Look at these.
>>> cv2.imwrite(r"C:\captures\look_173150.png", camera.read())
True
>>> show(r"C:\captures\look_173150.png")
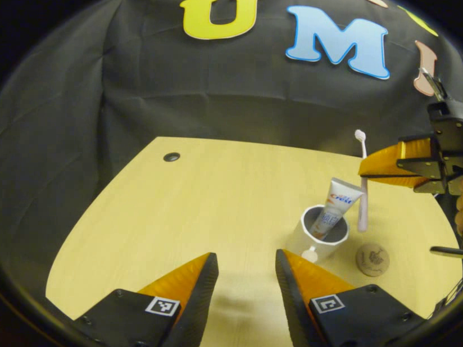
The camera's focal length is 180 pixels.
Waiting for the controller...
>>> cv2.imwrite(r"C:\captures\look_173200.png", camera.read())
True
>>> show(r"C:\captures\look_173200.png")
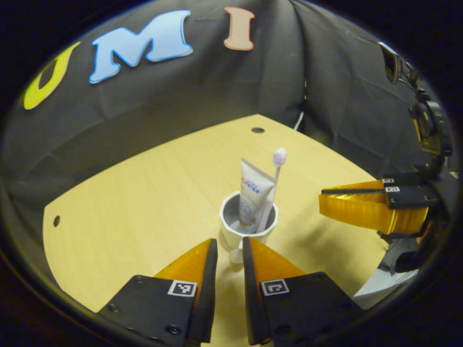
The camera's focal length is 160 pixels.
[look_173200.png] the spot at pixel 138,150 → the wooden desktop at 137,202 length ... 9.5 inches
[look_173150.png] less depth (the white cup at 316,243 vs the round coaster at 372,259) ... the white cup
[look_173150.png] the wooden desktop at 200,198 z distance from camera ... 17.2 inches
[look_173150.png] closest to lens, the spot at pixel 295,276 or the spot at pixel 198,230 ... the spot at pixel 295,276
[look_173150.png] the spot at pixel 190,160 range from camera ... 23.3 inches
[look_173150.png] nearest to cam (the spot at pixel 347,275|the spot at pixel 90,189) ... the spot at pixel 347,275
